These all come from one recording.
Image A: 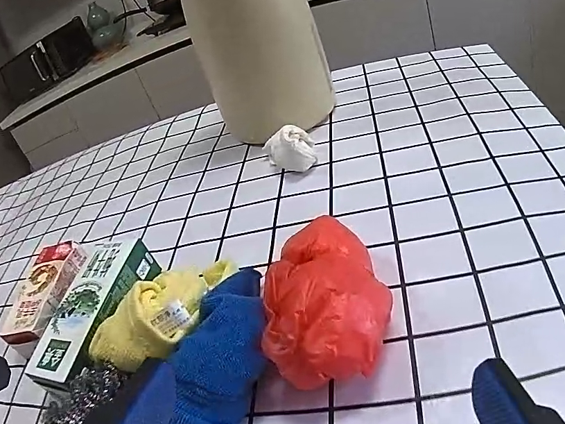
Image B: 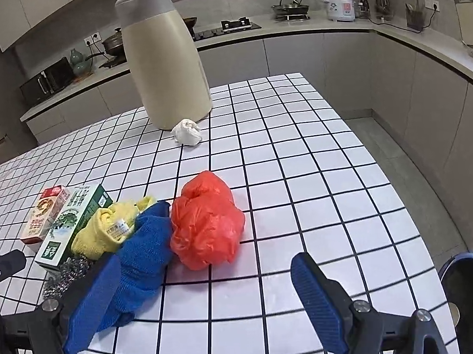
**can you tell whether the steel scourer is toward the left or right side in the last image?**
left

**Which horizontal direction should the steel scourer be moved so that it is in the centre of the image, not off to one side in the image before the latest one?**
right

